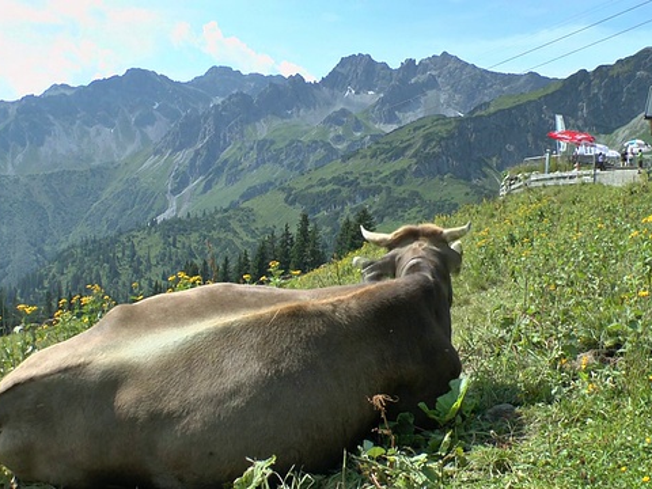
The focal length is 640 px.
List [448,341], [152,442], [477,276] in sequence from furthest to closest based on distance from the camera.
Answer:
1. [477,276]
2. [448,341]
3. [152,442]

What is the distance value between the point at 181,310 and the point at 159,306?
24 centimetres

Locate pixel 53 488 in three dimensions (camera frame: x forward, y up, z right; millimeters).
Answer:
(5292, -2016, -2251)

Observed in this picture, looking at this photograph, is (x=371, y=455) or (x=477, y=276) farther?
(x=477, y=276)

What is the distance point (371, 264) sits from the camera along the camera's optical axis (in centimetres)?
817

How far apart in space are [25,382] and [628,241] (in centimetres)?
1003

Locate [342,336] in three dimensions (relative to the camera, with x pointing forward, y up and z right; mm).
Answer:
(5796, -833, 154)

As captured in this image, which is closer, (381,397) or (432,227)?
(381,397)

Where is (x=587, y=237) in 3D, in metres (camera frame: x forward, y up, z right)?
(13.22, 0.15, 5.43)

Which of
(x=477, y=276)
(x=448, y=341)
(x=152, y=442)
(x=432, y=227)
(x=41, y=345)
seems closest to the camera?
(x=152, y=442)

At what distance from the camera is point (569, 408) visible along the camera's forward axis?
5.72 metres

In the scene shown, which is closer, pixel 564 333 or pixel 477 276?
pixel 564 333

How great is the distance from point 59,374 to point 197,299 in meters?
1.66

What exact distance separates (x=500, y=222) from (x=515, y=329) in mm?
14925

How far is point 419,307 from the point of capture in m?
6.49

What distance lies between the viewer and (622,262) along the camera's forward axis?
32.7 ft

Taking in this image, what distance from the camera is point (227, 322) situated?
5717 mm

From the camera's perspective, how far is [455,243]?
8364mm

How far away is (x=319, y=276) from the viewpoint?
1819 cm

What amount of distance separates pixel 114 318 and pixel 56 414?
1.14 meters

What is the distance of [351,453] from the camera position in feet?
18.1

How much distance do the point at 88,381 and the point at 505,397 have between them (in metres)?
4.06

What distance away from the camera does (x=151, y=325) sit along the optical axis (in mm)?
5940
